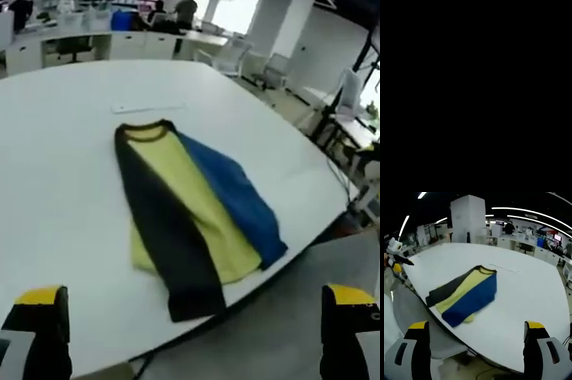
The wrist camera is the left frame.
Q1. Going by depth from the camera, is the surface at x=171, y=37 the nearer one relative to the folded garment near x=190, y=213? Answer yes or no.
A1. no

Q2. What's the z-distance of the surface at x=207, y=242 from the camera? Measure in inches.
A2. 14.5 inches

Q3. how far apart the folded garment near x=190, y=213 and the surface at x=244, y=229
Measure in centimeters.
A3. 10.4 centimeters

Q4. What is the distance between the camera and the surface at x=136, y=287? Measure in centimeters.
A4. 28.8 centimeters

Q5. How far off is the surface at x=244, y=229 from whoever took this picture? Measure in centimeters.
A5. 38.6 centimeters

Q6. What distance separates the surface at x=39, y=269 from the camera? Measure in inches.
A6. 10.1 inches

